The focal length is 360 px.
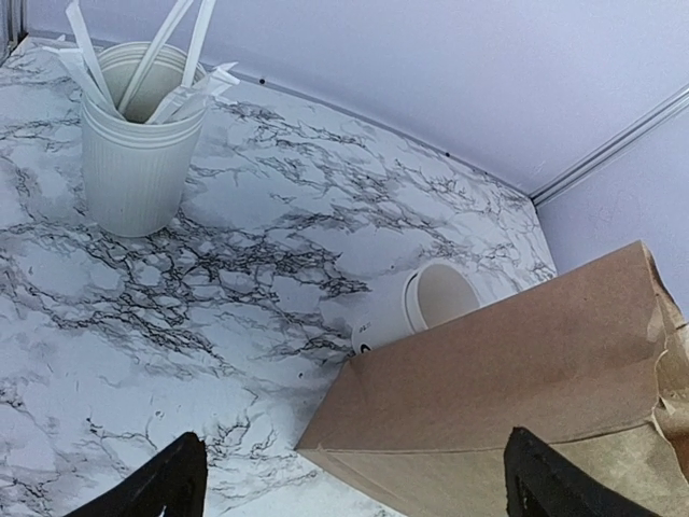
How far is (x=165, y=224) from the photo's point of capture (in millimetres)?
336

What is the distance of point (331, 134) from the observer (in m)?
0.539

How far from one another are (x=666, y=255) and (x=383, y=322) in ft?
2.322

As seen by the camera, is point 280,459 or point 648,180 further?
point 648,180

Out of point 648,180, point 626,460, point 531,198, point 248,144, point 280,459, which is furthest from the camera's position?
point 531,198

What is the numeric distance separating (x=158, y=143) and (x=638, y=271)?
1.002ft

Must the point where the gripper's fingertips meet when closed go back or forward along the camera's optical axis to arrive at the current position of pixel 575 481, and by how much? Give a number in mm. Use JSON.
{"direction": "back", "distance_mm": 34}

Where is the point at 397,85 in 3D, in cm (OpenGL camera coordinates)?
(8.1, 31.2, -57.7)

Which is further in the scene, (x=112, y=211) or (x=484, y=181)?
(x=484, y=181)

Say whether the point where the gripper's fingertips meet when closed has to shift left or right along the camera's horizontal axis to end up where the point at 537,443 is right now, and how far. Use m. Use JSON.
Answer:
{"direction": "right", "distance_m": 0.047}

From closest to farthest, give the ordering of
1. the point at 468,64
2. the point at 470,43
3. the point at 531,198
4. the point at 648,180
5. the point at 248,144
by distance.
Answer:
the point at 248,144
the point at 470,43
the point at 468,64
the point at 648,180
the point at 531,198

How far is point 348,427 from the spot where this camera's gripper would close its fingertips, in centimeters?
19.1

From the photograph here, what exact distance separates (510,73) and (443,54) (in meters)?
0.141

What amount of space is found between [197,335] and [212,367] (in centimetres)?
3.3

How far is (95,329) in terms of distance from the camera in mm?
264

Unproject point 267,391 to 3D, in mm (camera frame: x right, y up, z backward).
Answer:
(-80, -120, -327)

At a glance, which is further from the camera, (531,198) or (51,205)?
(531,198)

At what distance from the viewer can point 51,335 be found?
0.238 metres

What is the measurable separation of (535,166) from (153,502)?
3.076ft

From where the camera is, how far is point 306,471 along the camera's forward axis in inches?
12.20

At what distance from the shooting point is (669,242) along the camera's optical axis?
23.04 inches

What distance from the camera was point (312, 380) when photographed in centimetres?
35.7

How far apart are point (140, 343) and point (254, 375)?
0.367ft

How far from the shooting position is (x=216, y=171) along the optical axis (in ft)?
1.315

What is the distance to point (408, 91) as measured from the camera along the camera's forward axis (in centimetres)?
58.9

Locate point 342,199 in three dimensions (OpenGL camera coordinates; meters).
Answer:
(-0.012, 0.089, -0.489)

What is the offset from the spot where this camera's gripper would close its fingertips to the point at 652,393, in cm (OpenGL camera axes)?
(10.7, 0.7, 0.0)
